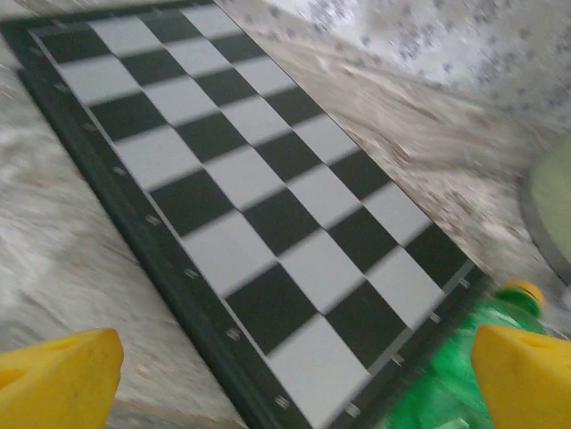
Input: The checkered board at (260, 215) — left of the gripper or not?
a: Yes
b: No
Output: a: Yes
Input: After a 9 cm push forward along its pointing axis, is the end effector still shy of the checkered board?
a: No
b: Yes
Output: b: Yes
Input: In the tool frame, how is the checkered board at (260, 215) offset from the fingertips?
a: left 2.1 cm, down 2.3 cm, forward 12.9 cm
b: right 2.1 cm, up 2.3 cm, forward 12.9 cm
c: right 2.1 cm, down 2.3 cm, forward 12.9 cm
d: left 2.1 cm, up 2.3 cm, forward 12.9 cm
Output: a: left 2.1 cm, down 2.3 cm, forward 12.9 cm
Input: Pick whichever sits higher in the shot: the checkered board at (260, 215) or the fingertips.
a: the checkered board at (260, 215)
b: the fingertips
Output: a: the checkered board at (260, 215)
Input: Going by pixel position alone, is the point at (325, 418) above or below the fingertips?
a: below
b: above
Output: a: below
